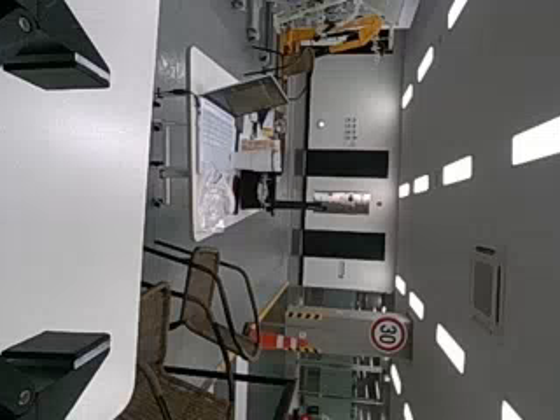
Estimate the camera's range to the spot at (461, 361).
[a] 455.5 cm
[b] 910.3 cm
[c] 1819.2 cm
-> a
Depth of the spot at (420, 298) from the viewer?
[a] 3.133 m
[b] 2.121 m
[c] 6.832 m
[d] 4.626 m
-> c
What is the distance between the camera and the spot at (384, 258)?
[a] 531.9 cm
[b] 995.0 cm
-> b
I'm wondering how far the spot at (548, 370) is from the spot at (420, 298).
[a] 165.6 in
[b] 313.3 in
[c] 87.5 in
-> a
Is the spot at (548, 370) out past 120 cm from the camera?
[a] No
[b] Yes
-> b
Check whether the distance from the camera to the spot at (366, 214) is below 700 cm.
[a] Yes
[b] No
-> b
